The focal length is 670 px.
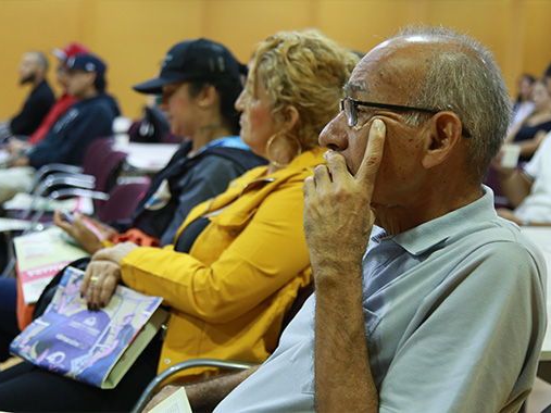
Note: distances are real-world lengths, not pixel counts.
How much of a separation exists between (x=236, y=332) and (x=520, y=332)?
2.80 ft

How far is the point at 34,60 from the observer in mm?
6574

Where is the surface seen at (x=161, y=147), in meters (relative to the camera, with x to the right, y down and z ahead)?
(-0.82, -0.43, 4.84)

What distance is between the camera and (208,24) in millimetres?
9383

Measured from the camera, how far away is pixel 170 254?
1.69 m

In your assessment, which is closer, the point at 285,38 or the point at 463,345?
the point at 463,345

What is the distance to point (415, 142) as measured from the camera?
3.28 ft

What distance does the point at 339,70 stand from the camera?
1.74 m

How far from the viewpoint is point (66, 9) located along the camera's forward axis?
9.11 m

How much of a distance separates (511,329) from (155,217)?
1.52 m

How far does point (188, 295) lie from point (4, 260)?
334 cm

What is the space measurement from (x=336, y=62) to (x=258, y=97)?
224 millimetres

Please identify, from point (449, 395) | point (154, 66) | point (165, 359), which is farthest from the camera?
point (154, 66)

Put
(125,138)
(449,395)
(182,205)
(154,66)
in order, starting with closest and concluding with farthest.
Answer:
1. (449,395)
2. (182,205)
3. (125,138)
4. (154,66)

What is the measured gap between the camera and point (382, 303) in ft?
3.31

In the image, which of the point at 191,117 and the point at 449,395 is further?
the point at 191,117

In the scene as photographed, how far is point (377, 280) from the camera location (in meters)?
1.07

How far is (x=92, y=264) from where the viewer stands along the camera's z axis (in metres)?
1.75

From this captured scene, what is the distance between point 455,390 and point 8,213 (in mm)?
3750

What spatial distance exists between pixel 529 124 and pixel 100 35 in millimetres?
5705

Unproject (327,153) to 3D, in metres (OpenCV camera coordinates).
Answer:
(0.08, -0.08, 1.08)

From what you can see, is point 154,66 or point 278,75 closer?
point 278,75

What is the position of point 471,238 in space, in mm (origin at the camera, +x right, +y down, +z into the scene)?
(278, 46, 964)
